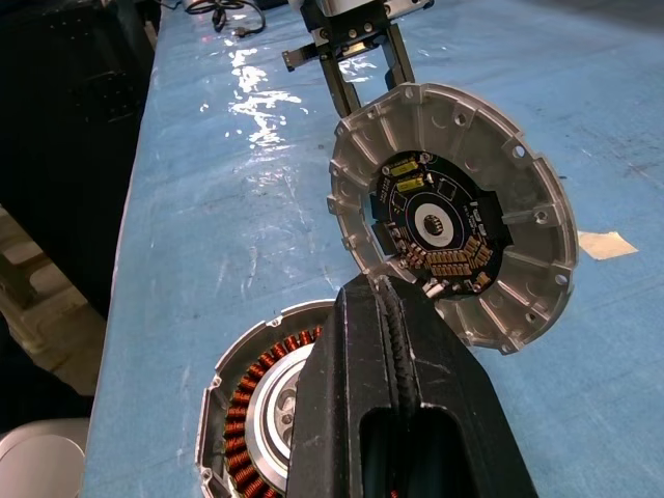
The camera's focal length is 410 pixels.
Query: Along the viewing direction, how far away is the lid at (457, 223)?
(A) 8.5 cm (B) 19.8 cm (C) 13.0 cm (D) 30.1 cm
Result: C
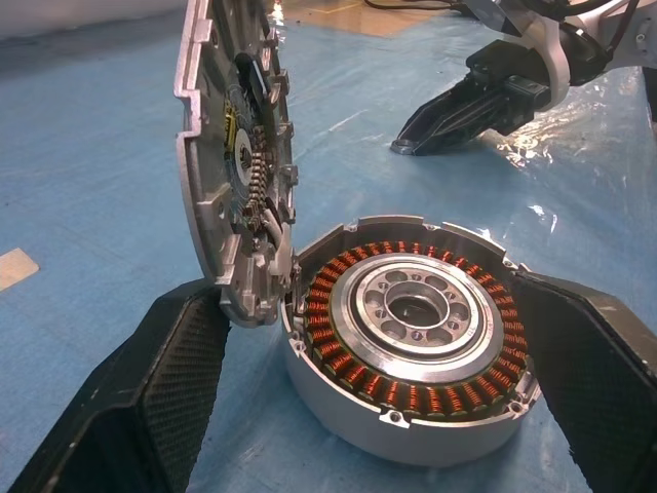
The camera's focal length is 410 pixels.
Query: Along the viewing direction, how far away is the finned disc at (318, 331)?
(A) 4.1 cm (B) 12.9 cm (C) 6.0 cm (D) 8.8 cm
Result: B
